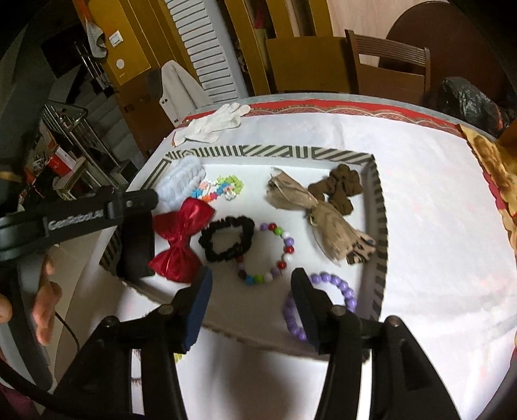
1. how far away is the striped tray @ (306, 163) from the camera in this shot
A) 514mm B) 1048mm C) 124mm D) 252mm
D
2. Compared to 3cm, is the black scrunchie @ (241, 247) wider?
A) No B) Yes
B
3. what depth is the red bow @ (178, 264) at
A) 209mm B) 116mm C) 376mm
A
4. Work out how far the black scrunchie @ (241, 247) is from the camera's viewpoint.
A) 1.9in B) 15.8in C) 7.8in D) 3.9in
C
